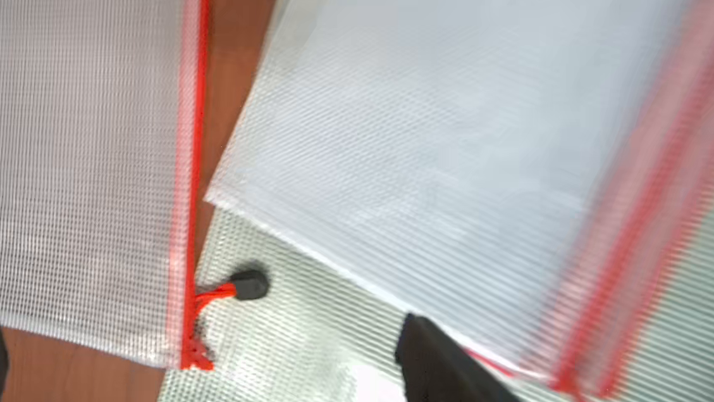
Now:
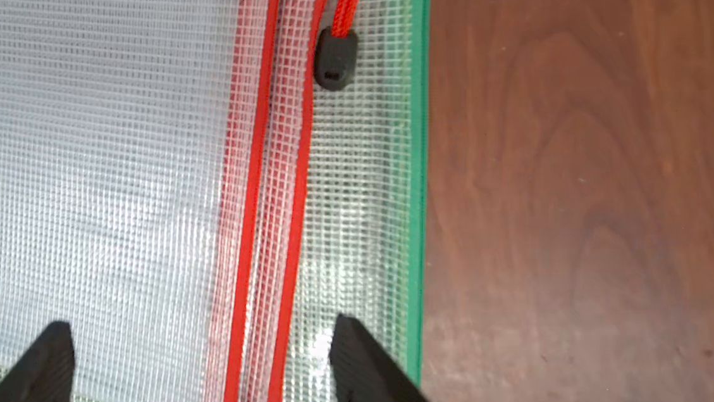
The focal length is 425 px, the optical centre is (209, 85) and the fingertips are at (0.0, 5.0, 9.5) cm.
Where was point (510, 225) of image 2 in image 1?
out of view
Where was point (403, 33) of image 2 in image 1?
out of view
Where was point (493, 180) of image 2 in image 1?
out of view
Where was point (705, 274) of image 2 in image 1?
out of view
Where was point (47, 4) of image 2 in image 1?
out of view
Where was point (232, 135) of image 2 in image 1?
[642, 116]
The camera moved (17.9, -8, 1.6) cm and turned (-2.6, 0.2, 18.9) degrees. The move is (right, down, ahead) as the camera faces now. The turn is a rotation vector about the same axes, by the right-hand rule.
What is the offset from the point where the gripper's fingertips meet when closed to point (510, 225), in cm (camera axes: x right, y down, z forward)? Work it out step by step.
In image 1: out of view, so can't triangulate
Depth by eye: about 15.1 cm
Right of the camera: about 10.7 cm
Down from the camera: about 4.6 cm
Offset = (right, down, depth) - fingertips = (10.7, 4.6, 15.1) - (0.0, 5.0, 9.5) = (10.7, -0.4, 5.6) cm
Between the fingers? no
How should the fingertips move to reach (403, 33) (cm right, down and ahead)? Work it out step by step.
In image 1: out of view, so can't triangulate
Depth by eye: about 15.2 cm
Right of the camera: about 6.9 cm
Down from the camera: about -1.7 cm
Offset = (right, down, depth) - fingertips = (6.9, -1.7, 15.2) - (0.0, 5.0, 9.5) = (6.9, -6.7, 5.7) cm
Between the fingers? no
